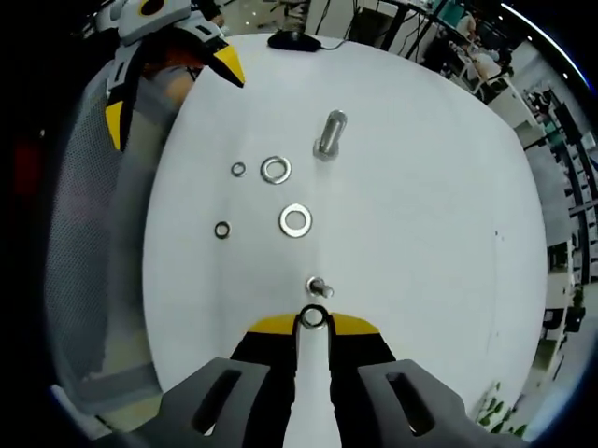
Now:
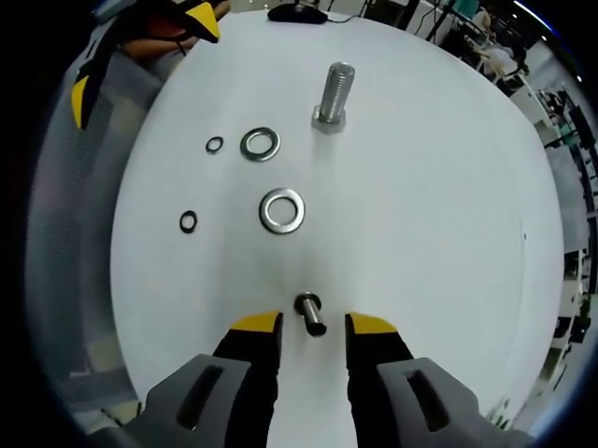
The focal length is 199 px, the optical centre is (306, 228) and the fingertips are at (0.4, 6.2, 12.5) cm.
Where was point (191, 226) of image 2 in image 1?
[225, 233]
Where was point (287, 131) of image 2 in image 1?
[294, 157]
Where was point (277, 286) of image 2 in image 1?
[293, 283]
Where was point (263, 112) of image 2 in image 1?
[273, 141]
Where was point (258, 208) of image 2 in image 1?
[277, 219]
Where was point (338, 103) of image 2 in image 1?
[334, 139]
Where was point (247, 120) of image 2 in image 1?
[261, 149]
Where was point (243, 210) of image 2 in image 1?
[265, 220]
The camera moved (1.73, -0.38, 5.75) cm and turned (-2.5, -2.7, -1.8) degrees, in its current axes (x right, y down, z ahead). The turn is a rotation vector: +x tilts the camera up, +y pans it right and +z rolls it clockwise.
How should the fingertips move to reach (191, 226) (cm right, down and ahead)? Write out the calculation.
Same point in image 1: (225, 233)
Lens distortion: too large to triangulate
Estimated depth ≈ 14.6 cm
Right of the camera ≈ -9.6 cm
Down from the camera ≈ -0.2 cm
From the fingertips = (right, down, depth) - fingertips = (-9.6, -0.2, 14.6) - (0.4, 6.2, 12.5) = (-10.0, -6.4, 2.1) cm
Is that point where the fingertips would close? no
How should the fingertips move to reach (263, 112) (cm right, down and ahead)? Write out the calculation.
Same point in image 1: (273, 141)
Lens distortion: too large to triangulate
Estimated depth ≈ 16.7 cm
Right of the camera ≈ -4.2 cm
Down from the camera ≈ -11.3 cm
From the fingertips = (right, down, depth) - fingertips = (-4.2, -11.3, 16.7) - (0.4, 6.2, 12.5) = (-4.6, -17.5, 4.2) cm
Is that point where the fingertips would close? no
